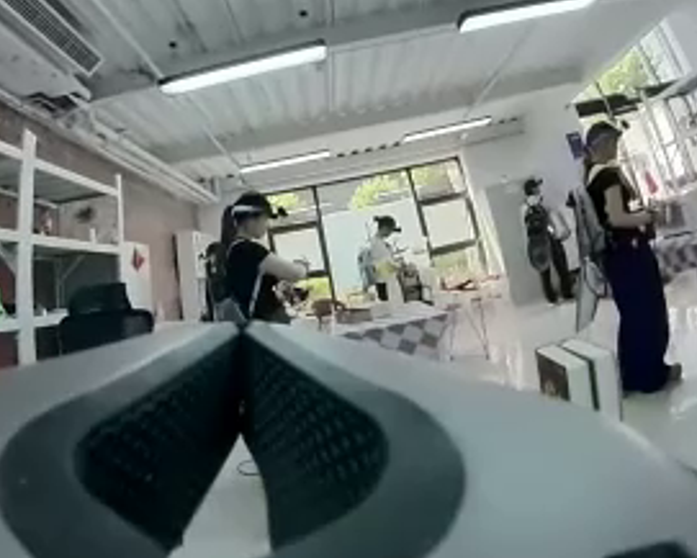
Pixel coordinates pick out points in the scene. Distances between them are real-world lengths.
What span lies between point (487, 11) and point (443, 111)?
2201 mm

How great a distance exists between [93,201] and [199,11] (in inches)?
63.80

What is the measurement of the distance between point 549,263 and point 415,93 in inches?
114.07

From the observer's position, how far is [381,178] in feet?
17.105

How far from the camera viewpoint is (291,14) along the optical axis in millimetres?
2305

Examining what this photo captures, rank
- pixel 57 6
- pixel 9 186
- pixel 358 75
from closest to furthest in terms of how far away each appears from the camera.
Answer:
pixel 57 6 → pixel 9 186 → pixel 358 75

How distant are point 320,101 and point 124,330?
3.177m

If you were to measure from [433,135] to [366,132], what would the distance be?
0.955m

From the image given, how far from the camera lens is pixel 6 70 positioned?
1584 mm

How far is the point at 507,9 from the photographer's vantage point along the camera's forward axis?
225.5 cm

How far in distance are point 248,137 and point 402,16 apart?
8.087ft

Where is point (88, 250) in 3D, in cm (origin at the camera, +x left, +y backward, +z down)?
(165.5, -220.5, -8.6)

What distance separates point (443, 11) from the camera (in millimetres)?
2547

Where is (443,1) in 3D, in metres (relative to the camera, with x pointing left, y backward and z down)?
(-0.857, -2.539, -2.052)

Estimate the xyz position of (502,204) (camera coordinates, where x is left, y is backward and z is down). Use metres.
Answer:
(-2.232, -5.609, -0.962)

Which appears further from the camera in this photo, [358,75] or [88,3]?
[358,75]

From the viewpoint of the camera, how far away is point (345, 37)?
253.6 cm

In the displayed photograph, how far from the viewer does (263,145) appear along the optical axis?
4.333 m

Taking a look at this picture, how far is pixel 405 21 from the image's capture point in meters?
2.540

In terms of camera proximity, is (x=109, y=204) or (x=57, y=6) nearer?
(x=57, y=6)

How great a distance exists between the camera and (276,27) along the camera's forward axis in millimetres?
2411

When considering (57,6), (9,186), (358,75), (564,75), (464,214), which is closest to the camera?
(57,6)
